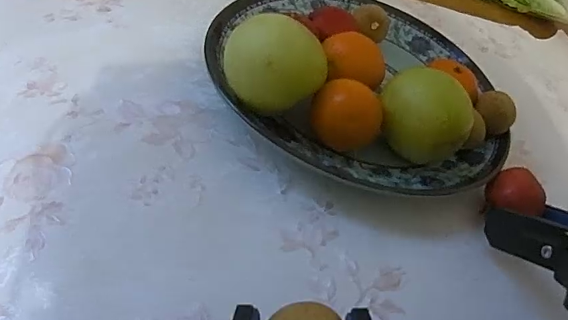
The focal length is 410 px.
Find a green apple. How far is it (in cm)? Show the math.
Position in the image: (272, 59)
Edges: (229, 87), (314, 35)
Size in pixels = √((314 - 229)² + (87 - 35)²) = 100 px
True size ≈ 4.1 cm
Distance = focal length × true size / size in pixels = 410 × 4.1 / 100 = 16.8 cm
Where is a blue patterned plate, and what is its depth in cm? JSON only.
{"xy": [409, 44], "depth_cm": 25.8}
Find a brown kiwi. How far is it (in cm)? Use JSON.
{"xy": [495, 107], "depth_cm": 19.9}
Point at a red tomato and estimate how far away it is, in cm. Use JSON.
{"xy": [514, 189], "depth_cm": 17.6}
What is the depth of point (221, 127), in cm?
18.4
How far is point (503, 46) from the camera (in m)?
0.324
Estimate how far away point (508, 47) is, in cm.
32.7
